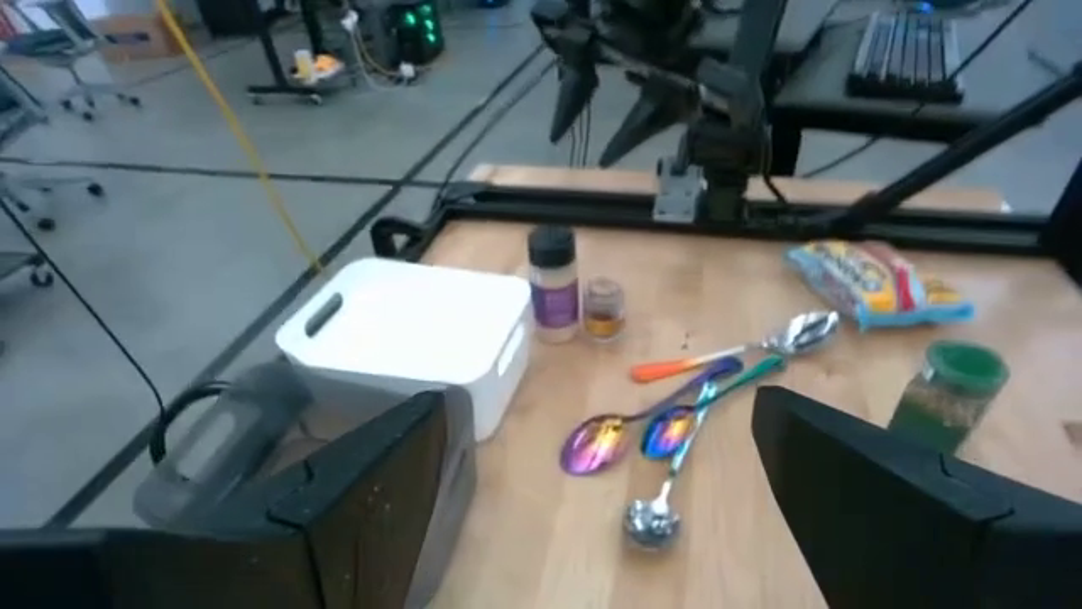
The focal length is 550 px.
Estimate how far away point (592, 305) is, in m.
0.528
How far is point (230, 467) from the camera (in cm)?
41.4
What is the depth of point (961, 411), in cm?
34.5
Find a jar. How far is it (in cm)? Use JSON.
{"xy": [949, 395], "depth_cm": 34.5}
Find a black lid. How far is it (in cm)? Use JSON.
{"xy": [550, 242], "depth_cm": 49.0}
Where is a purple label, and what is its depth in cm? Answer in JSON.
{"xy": [553, 298], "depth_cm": 51.4}
